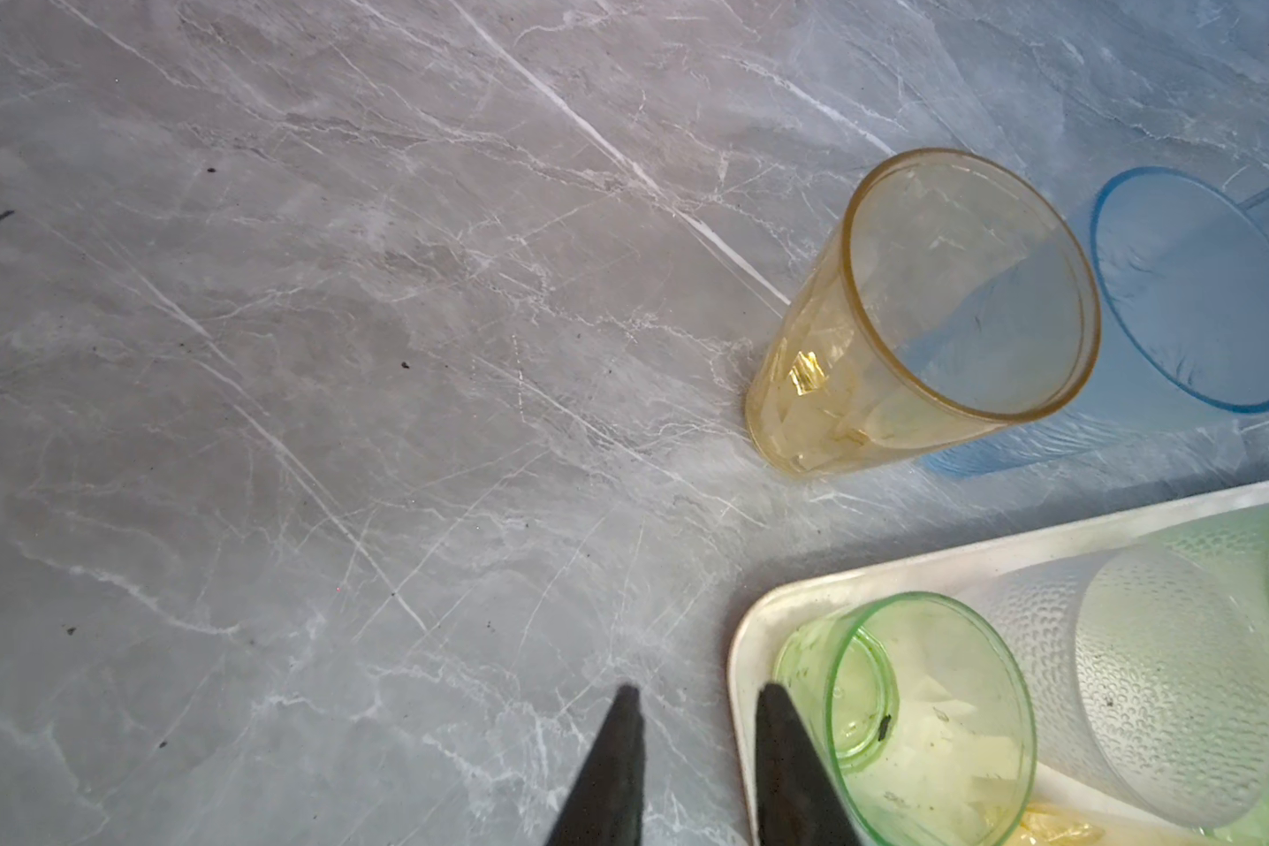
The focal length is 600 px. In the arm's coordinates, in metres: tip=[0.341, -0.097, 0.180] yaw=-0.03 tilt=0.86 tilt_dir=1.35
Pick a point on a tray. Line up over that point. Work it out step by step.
Tray: pixel (945, 570)
Spot straight below the gripper: (608, 669)
Error right in the picture ≈ 0.157 m
Error up in the picture ≈ 0.039 m
Picture right, in the arm's axes = (cos(yaw), sin(yaw)) = (cos(-0.03), sin(-0.03)) = (1.000, -0.030)
Picture up, in the arm's axes = (-sin(yaw), cos(yaw)) = (0.030, 1.000)
Move = error right × picture right + error up × picture up = 0.157 × (1.000, -0.030) + 0.039 × (0.030, 1.000) = (0.158, 0.034) m
Target = tip + move = (0.341, -0.097) + (0.158, 0.034) = (0.499, -0.063) m
Length of the move = √(0.158² + 0.034²) = 0.162 m
Lined up already (within 0.02 m)? 0.162 ≥ 0.02, so no
